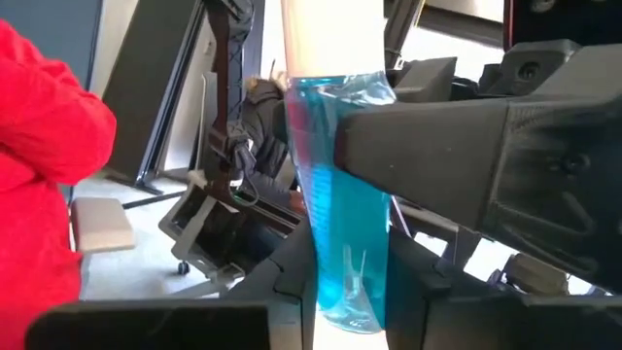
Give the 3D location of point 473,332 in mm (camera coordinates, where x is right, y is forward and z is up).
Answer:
(23, 46, -23)

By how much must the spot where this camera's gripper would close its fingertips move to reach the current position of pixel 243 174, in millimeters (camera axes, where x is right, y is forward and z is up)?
(-176, 600, 19)

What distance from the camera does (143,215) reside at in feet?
6.842

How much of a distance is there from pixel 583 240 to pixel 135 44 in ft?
9.771

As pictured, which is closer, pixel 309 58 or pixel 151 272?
pixel 309 58

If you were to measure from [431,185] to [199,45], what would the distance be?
2.850 m

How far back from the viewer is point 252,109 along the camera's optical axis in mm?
1101

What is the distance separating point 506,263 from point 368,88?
1.857 ft

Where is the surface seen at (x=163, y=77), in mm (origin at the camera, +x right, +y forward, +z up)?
(-1179, 2407, 749)

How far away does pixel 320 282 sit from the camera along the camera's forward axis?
0.281 ft

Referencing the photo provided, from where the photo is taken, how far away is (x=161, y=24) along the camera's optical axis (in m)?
2.402

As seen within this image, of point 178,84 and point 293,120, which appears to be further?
point 178,84

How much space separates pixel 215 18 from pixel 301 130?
2.021 feet

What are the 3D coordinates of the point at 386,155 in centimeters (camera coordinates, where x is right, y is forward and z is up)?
(1.5, 6.6, 0.4)

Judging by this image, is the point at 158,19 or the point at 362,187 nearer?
the point at 362,187

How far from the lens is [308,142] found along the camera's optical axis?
0.076 metres

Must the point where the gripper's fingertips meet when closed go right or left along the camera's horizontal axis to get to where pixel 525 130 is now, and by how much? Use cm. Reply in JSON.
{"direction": "right", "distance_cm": 2.7}

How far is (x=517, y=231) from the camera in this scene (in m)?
0.061

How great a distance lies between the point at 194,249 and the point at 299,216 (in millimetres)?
575

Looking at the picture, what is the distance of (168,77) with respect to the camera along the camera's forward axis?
7.880 ft

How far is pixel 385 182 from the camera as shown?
0.068 metres

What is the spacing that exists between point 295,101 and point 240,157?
63.2 cm

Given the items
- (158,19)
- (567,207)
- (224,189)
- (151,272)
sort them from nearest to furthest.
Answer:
(567,207) → (224,189) → (151,272) → (158,19)

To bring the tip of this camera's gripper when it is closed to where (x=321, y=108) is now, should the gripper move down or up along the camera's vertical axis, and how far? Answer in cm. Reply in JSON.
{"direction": "up", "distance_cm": 3.4}

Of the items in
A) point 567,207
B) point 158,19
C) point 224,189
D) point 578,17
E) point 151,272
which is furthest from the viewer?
point 158,19

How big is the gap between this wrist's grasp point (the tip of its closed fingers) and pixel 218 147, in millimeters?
608

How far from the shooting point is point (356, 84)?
0.072 meters
